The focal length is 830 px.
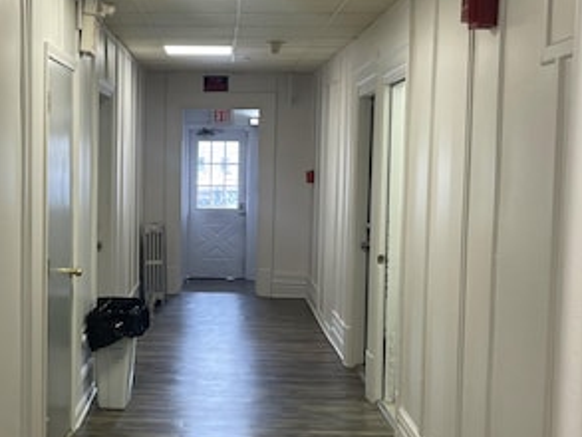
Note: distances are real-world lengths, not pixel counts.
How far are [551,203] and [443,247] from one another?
1.31 m

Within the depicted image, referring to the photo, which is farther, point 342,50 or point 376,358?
point 342,50

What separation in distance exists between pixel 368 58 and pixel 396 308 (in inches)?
73.5

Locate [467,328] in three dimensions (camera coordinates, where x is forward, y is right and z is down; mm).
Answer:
(3506, 714, 454)

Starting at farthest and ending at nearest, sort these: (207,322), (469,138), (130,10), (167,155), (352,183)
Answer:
(167,155)
(207,322)
(352,183)
(130,10)
(469,138)

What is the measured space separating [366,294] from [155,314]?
105 inches

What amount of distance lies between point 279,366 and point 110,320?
180 cm

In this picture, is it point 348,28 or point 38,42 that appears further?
point 348,28

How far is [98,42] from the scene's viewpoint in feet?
16.8

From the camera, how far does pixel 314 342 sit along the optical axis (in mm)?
7304

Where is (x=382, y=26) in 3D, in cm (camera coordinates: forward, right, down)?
(551, 58, -124)

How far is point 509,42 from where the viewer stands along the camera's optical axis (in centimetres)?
304

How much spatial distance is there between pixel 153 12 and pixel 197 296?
4.75 meters

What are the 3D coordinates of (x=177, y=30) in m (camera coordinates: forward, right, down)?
(6.13, -0.85, -1.39)

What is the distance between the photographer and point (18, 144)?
332 centimetres

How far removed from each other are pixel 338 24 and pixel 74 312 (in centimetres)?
274

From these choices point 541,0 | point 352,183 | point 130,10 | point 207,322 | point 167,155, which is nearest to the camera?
point 541,0

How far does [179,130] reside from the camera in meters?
9.47

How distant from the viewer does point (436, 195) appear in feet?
13.2

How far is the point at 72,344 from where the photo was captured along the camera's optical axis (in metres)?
4.64

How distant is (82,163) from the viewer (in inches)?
195

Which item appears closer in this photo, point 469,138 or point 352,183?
point 469,138

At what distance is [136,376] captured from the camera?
5890 millimetres
